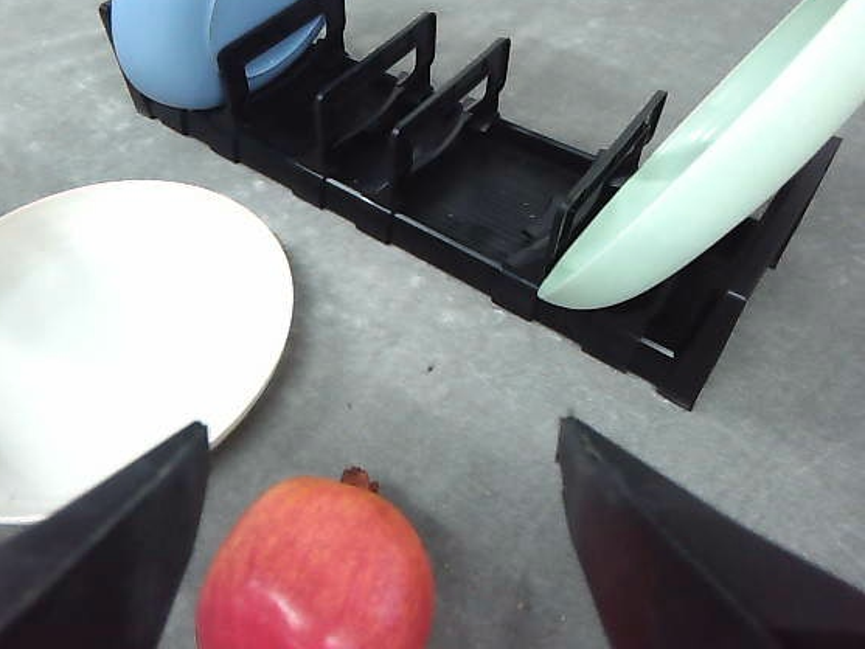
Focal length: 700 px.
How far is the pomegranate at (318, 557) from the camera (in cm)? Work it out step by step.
Real size ≈ 7.0 cm
Edge pixels: (215, 557), (427, 557)
Apparent size = 427 - 215 = 212 px
Depth = focal length · real size / apparent size = 700 · 7.0 / 212 = 23.1 cm
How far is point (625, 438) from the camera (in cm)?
31.2
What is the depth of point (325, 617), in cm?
20.5
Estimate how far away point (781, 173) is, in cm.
21.3
